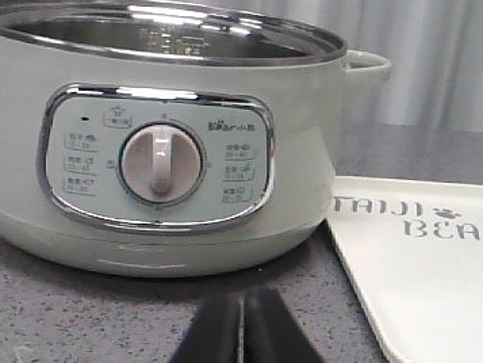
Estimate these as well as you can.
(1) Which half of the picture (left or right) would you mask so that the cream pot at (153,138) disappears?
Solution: Left
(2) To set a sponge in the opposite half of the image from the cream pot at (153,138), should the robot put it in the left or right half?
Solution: Right
